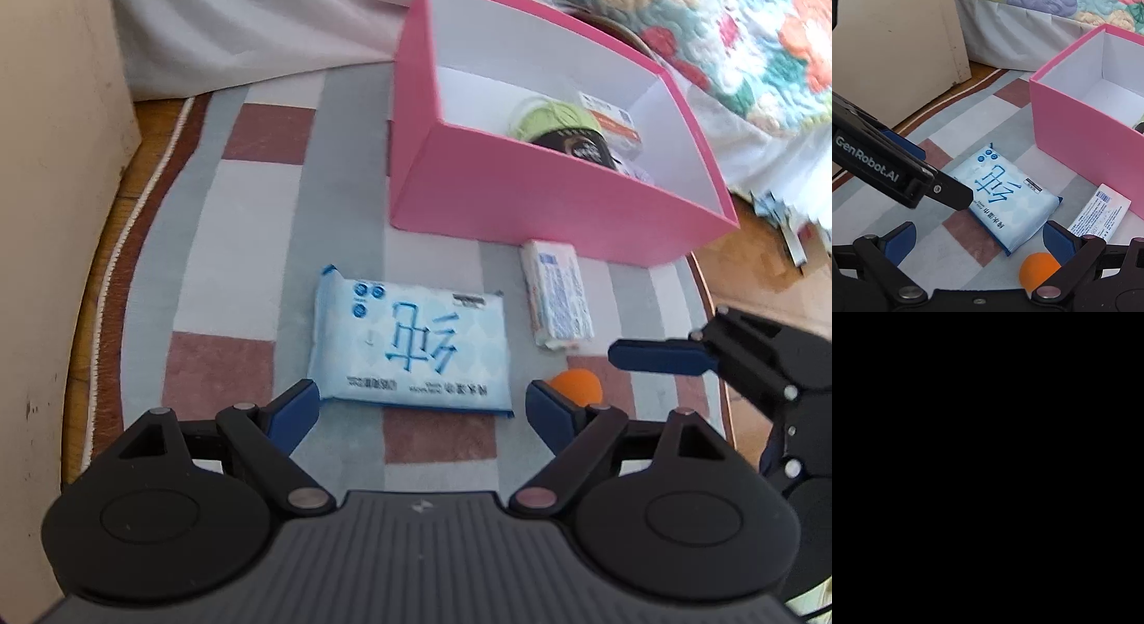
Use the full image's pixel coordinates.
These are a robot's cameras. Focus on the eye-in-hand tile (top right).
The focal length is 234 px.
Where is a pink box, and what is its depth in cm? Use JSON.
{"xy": [1122, 174], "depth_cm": 20.1}
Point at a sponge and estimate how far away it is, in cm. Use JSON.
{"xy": [1036, 270], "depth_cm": 18.4}
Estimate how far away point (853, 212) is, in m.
0.286
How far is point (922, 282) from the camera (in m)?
0.220
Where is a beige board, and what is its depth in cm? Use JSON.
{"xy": [893, 17], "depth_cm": 26.8}
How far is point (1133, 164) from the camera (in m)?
0.179
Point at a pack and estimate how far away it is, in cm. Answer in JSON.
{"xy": [1006, 202], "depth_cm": 24.1}
